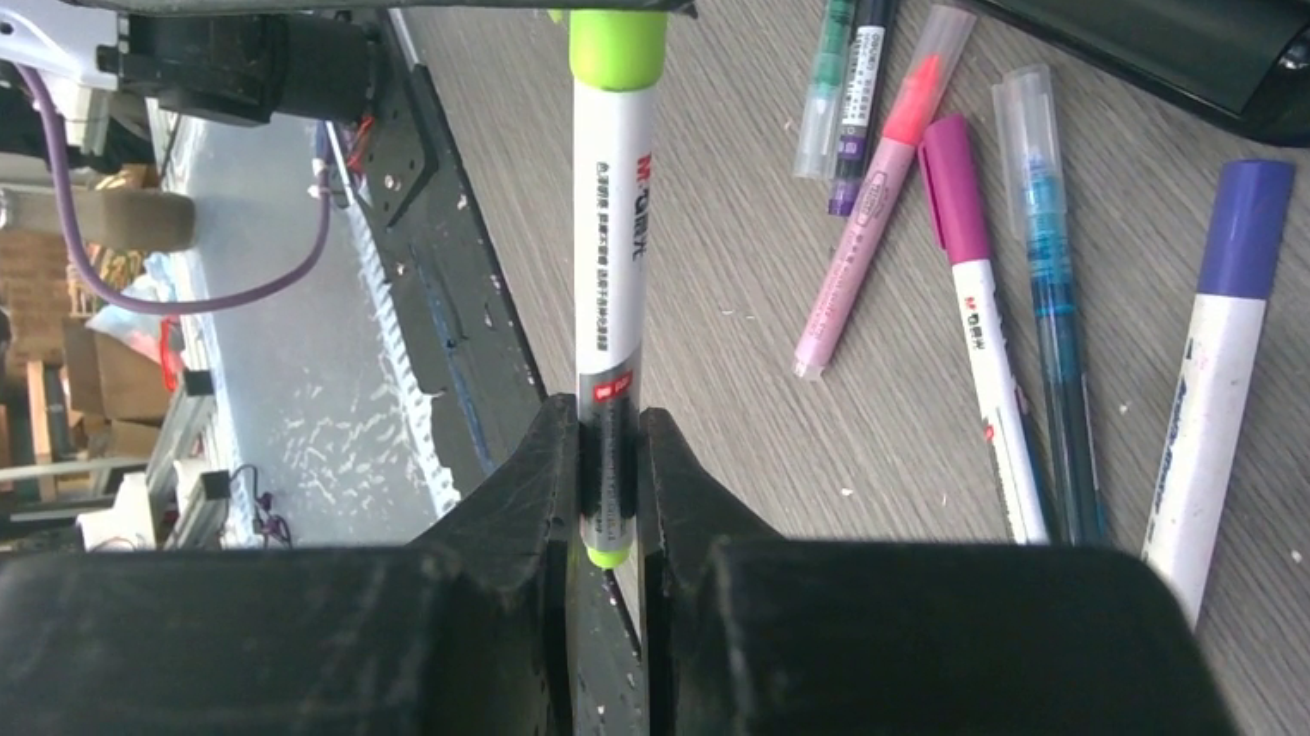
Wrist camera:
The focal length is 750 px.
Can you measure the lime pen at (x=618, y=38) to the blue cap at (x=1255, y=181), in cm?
I get 15.8cm.

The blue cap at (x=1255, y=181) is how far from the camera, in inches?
6.3in or so.

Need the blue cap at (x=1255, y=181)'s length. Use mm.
My estimate is 30mm.

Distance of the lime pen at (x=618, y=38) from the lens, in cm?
8.3cm or so.

